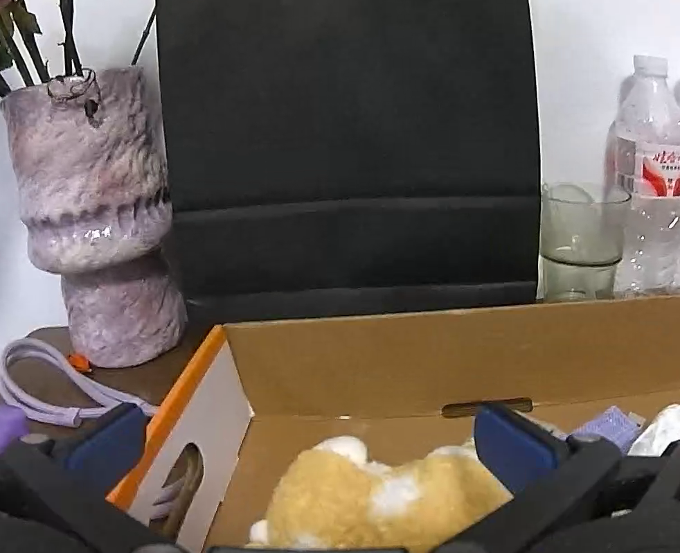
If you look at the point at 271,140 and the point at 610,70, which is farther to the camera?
the point at 610,70

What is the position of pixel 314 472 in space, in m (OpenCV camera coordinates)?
(-0.010, 0.078, 0.195)

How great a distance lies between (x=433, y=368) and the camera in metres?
0.309

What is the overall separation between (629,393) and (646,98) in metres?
0.251

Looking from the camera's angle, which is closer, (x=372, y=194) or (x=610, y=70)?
(x=372, y=194)

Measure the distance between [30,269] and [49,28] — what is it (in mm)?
264

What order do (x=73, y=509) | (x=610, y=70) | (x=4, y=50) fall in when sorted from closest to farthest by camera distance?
(x=73, y=509), (x=4, y=50), (x=610, y=70)

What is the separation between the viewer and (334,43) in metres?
0.315

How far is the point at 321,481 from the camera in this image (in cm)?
19.1

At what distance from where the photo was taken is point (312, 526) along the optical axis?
0.583ft

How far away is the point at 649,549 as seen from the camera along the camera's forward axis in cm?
5.4

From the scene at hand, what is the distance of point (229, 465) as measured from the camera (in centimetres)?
27.8

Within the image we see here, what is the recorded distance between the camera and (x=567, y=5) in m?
0.383

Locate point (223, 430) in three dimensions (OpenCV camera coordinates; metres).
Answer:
(-0.066, 0.088, 0.281)

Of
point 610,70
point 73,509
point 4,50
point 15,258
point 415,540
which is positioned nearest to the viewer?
point 73,509

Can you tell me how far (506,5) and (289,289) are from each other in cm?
24.5

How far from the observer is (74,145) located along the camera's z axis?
329 mm

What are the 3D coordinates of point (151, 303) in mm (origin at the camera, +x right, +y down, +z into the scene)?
(-156, 23, 409)

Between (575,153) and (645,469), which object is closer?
(645,469)

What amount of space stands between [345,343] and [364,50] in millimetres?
187

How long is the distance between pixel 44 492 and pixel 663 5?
54.9 cm

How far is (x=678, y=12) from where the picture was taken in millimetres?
370

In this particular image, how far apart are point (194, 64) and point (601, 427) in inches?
13.12
